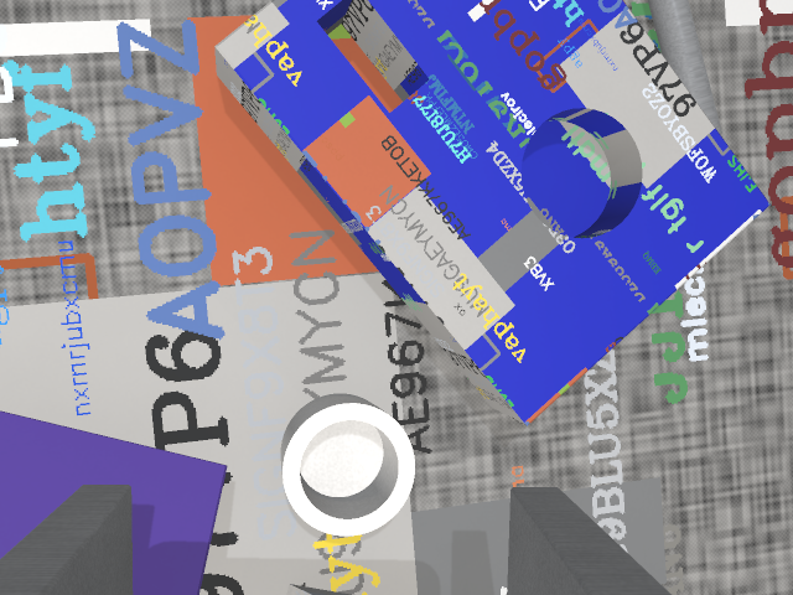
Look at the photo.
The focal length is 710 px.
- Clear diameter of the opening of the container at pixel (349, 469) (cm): 2.2
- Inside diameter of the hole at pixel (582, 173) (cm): 2.9
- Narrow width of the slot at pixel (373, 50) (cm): 1.1
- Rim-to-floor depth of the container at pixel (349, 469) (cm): 1.4
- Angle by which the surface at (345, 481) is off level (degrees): 0
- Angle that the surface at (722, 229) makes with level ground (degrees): 0
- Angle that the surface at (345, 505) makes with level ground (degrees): 87
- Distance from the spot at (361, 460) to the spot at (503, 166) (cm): 7.7
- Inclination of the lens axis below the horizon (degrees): 77
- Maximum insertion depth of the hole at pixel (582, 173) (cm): 1.4
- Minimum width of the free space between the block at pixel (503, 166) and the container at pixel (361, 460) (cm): 2.1
